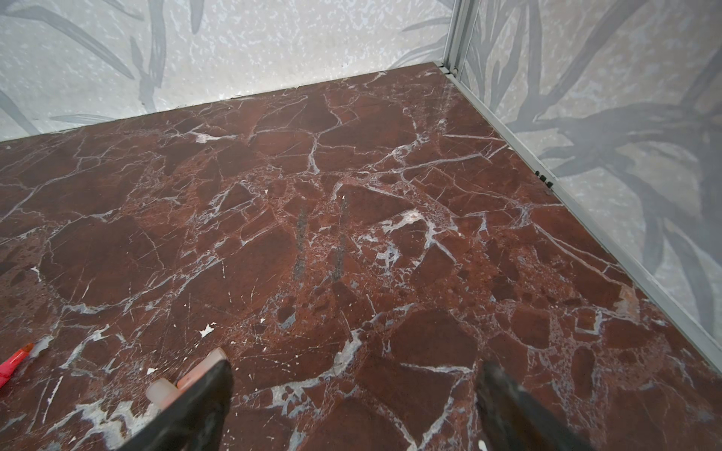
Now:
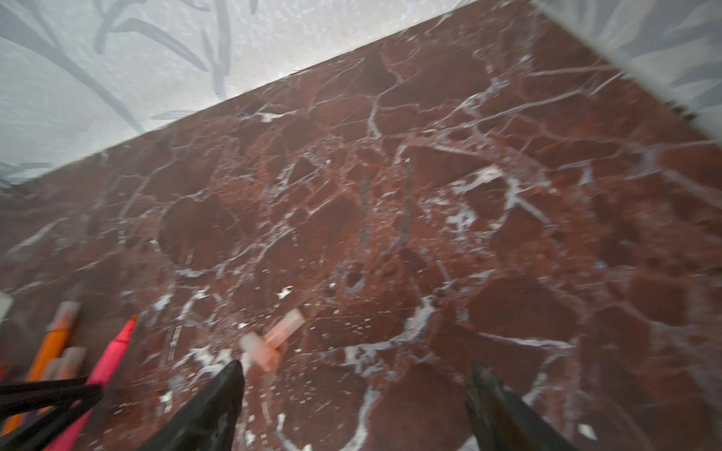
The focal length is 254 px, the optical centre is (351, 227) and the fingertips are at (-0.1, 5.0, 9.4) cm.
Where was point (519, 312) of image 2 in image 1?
[433, 342]
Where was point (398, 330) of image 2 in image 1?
[327, 365]
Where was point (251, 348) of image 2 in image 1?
[160, 397]
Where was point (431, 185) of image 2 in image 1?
[364, 223]
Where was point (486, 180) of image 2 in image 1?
[409, 221]
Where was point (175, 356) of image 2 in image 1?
[50, 416]
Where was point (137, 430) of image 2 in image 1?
out of view
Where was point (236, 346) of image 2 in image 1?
[140, 396]
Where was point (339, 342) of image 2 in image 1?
[265, 383]
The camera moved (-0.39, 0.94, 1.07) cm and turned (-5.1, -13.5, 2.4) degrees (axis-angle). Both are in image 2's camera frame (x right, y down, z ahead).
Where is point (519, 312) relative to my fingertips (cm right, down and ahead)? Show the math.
Same point in image 1: (433, 342)
Lens distortion: small
With the camera's turn undone = (433, 342) rotated by (5.1, 13.5, -2.4) degrees = (506, 322)
Parallax in x = 506 - 519 = -13 px
Pixels from centre = 506 - 351 = 155 px
Depth = (focal length * move right - pixels from centre * move ahead) / parallax = (254 * (-0.39) - 155 * 1.07) / (-13) = (-99.06 - 165.85) / (-13) = -264.91 / (-13) = 20.4 cm
Right of the camera: about 13.6 cm
Down from the camera: about 6.4 cm
From the fingertips = (right, down, depth) - fingertips = (13.6, 6.4, 20.4) - (-0.1, 5.0, 9.4) = (13.7, 1.4, 11.0) cm
Between the fingers? no
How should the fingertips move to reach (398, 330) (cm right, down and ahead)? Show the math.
Same point in image 1: (327, 365)
Lens distortion: small
With the camera's turn undone = (327, 365) rotated by (5.1, 13.5, -2.4) degrees = (392, 338)
Parallax in y = 338 - 330 = 8 px, too small to triangulate
Estimated depth: about 21.3 cm
Right of the camera: about 3.9 cm
Down from the camera: about 8.1 cm
From the fingertips = (right, down, depth) - fingertips = (3.9, 8.1, 21.3) - (-0.1, 5.0, 9.4) = (4.0, 3.1, 11.9) cm
Between the fingers? no
